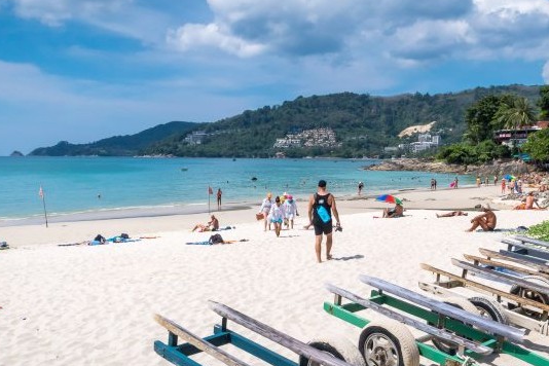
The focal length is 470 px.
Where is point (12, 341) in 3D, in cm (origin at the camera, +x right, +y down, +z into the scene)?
(-362, 222, 684)

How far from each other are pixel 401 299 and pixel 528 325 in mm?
1977

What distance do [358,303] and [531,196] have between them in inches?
863

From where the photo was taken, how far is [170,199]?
45189 millimetres

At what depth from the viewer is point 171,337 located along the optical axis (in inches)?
187

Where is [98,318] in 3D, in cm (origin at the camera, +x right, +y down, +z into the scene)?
(-279, 217, 772)

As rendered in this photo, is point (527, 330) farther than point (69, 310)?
No

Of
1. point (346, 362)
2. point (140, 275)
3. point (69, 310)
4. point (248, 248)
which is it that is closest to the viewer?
point (346, 362)

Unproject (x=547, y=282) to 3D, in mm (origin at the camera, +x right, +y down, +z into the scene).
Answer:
(4098, 1486, 6673)

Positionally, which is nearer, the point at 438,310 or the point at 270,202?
the point at 438,310

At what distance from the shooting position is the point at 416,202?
36.6 metres

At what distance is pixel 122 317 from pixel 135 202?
37.8m

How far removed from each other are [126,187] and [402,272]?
57.5 m

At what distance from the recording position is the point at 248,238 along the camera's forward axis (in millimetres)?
17410

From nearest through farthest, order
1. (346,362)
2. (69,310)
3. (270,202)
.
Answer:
(346,362) < (69,310) < (270,202)

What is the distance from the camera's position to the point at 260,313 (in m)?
7.74

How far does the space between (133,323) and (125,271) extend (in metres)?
3.89

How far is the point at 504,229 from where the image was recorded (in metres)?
16.3

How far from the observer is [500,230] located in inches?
629

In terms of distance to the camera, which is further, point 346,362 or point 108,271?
point 108,271

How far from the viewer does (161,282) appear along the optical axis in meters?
9.97

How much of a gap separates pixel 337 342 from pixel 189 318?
3804 millimetres

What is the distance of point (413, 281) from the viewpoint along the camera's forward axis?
952cm
